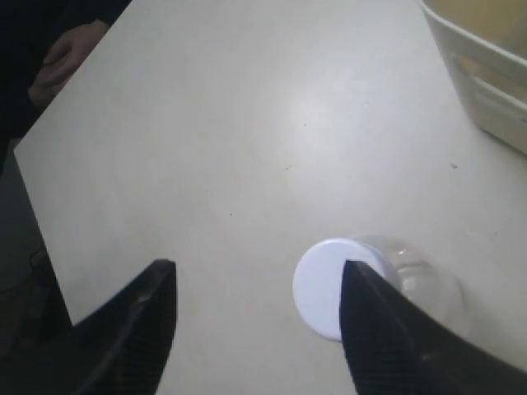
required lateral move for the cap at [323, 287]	Right
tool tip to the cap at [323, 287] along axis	2.9 centimetres
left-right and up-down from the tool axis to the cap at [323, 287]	Right: 2.4 centimetres / down: 2.1 centimetres
